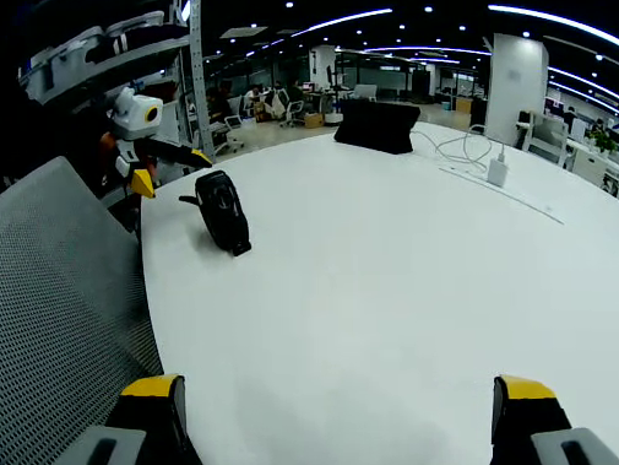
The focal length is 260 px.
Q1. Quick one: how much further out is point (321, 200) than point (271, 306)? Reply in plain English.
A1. By about 0.176 m.

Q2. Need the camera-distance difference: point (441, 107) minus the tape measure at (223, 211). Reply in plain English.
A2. Roughly 4.866 m farther from the camera.

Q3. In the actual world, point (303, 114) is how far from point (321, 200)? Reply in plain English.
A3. Straight line: 5.147 m.

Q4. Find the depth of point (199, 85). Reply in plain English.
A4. The camera is 0.924 m from point (199, 85).

